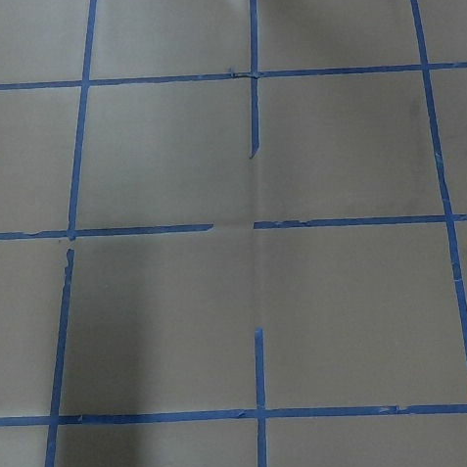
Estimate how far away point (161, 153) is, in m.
0.939
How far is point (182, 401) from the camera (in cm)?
79.6
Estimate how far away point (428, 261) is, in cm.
85.2
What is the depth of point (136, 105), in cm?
97.5
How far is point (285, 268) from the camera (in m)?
0.858
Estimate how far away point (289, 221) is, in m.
0.882
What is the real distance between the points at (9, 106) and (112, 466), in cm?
53.1
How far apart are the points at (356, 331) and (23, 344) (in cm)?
40.5
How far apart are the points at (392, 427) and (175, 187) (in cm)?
40.6
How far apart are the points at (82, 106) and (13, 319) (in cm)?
32.3
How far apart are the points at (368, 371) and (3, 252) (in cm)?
49.1
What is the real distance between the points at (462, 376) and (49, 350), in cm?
49.2
